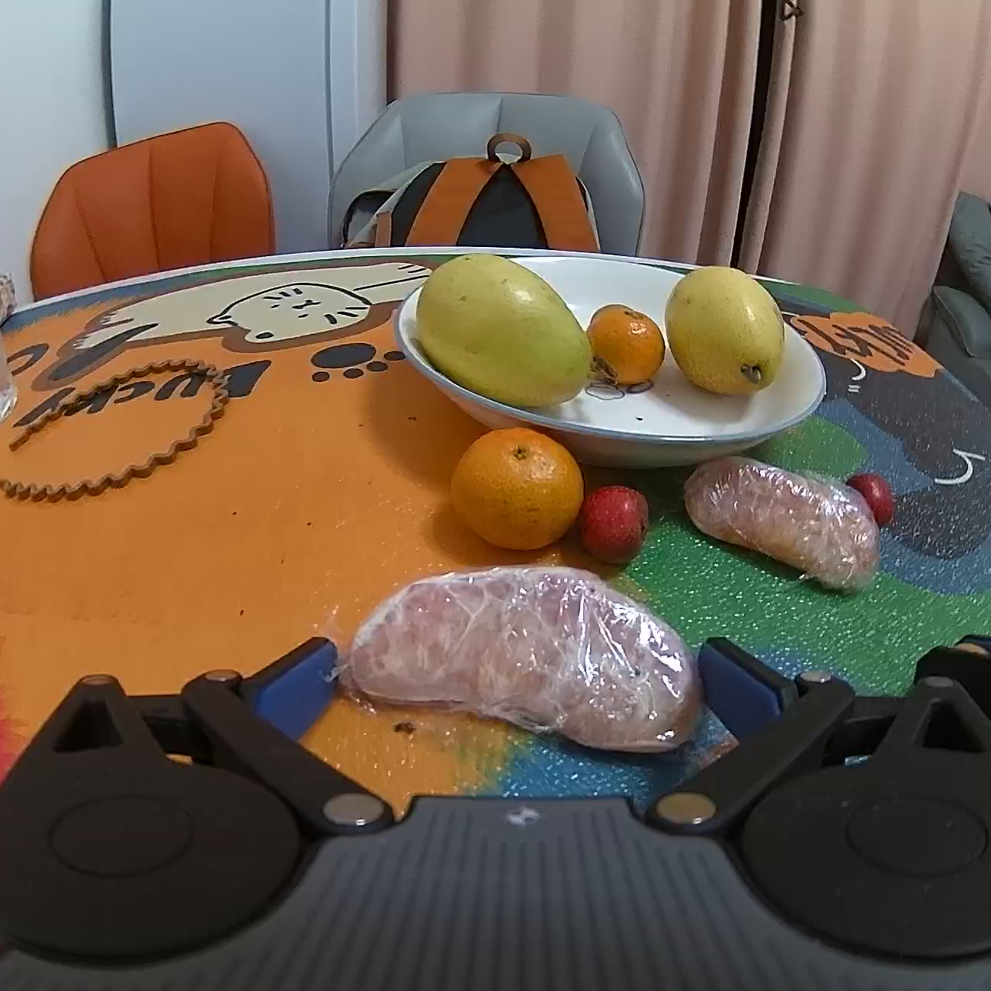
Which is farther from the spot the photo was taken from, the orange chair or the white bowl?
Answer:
The orange chair
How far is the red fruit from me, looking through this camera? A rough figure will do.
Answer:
182 millimeters
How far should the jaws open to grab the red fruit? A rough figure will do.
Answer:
23 millimeters
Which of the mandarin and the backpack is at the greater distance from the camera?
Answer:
The backpack
